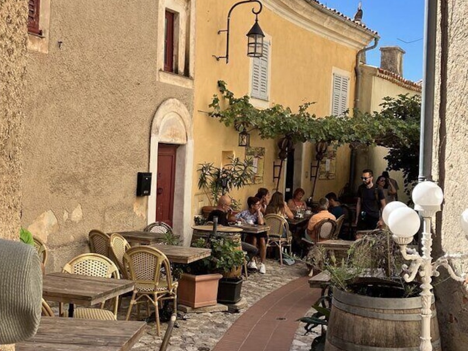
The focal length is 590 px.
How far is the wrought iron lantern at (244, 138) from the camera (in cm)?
1165.2
